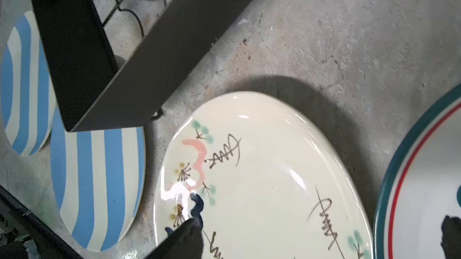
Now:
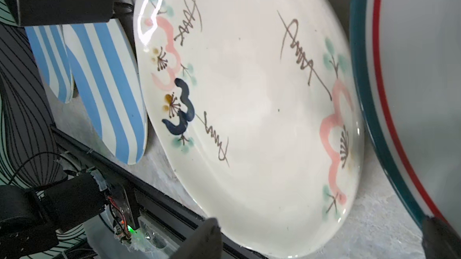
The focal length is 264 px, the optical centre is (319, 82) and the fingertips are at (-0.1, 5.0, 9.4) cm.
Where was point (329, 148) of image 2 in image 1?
out of view
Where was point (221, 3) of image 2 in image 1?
[263, 155]
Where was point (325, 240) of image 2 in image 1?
out of view
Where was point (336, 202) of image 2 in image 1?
out of view
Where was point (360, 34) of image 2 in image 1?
[381, 241]
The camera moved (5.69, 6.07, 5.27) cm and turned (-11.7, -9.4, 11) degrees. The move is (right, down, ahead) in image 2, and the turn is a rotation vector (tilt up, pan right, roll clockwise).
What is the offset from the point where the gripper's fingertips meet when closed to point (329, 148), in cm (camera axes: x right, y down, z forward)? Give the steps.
In image 1: out of view, so can't triangulate
Depth: about 13.7 cm
Right of the camera: about 0.5 cm
Down from the camera: about 3.2 cm
Offset = (right, down, depth) - fingertips = (0.5, 3.2, 13.7) - (-0.1, 5.0, 9.4) = (0.6, -1.8, 4.3) cm
Between the fingers? no
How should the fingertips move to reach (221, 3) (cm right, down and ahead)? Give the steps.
In image 1: (263, 155)
Lens distortion: small, but non-square pixels can throw off triangulation
Depth: about 16.3 cm
Right of the camera: about -6.1 cm
Down from the camera: about -4.6 cm
Offset = (right, down, depth) - fingertips = (-6.1, -4.6, 16.3) - (-0.1, 5.0, 9.4) = (-6.0, -9.6, 6.9) cm
Between the fingers? no
